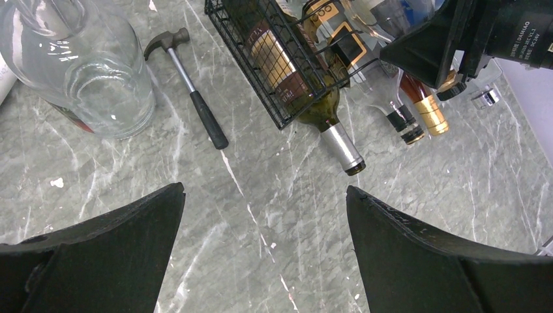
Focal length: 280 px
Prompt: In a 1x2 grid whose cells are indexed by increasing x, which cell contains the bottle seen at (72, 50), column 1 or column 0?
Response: column 0

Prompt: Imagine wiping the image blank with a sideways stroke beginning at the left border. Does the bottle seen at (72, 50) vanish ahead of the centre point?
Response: yes

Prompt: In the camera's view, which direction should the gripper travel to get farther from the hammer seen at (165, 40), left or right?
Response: right

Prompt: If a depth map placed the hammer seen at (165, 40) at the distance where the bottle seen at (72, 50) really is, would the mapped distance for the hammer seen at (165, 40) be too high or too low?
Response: too low

